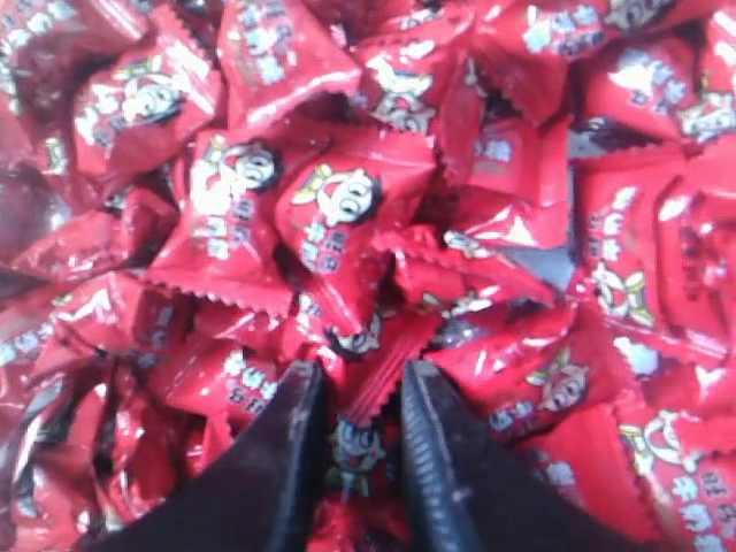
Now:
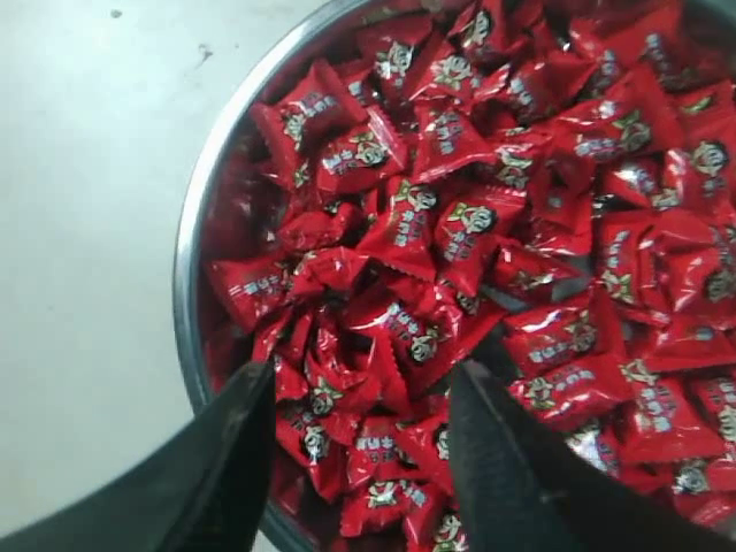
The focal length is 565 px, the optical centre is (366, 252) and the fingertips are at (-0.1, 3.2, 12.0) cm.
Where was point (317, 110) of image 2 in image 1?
[33, 31]
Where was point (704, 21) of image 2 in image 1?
out of view
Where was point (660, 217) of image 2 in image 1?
[698, 158]
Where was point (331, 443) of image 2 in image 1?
out of view
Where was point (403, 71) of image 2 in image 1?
out of view
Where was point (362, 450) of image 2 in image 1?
out of view
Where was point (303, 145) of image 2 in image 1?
[29, 100]
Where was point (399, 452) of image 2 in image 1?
out of view
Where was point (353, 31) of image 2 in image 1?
out of view
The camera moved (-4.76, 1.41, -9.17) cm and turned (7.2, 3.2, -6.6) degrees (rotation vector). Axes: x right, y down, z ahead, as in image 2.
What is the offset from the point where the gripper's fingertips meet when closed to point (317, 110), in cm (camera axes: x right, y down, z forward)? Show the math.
Same point in image 1: (33, 31)
Lens distortion: small
Without the rotation = (33, 31) rotated by (-7.2, -3.2, 6.6) degrees = (29, 66)
Shift in x = 29 - 317 = -288 px
Pixels from centre = 29 - 366 = -337 px
Depth = (focal length · move right - pixels from centre · move ahead) / shift = (565 · (-4.76) - (-337) · (-9.17)) / (-288) = (-2689.4 - 3090.29) / (-288) = -5779.69 / (-288) = 20.1 cm
Right of the camera = (x - centre x) · depth / focal length = (317 - 366) · 20.1 / 565 = -1.7 cm
Down from the camera = (y - centre y) · depth / focal length = (110 - 252) · 20.1 / 565 = -5.1 cm
Offset = (right, down, depth) - fingertips = (-1.7, -5.1, 20.1) - (-0.1, 3.2, 12.0) = (-1.6, -8.3, 8.1) cm
Would the fingertips close on that exact spot? no
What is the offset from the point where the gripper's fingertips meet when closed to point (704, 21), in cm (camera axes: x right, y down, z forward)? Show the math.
Same point in image 1: out of view, so can't triangulate
Estimated depth ≈ 18.7 cm
Right of the camera = (x - centre x) · depth / focal length = (704 - 366) · 18.7 / 565 = 11.2 cm
Down from the camera = (y - centre y) · depth / focal length = (21 - 252) · 18.7 / 565 = -7.6 cm
Offset = (right, down, depth) - fingertips = (11.2, -7.6, 18.7) - (-0.1, 3.2, 12.0) = (11.3, -10.8, 6.7) cm
Would the fingertips close on that exact spot? no
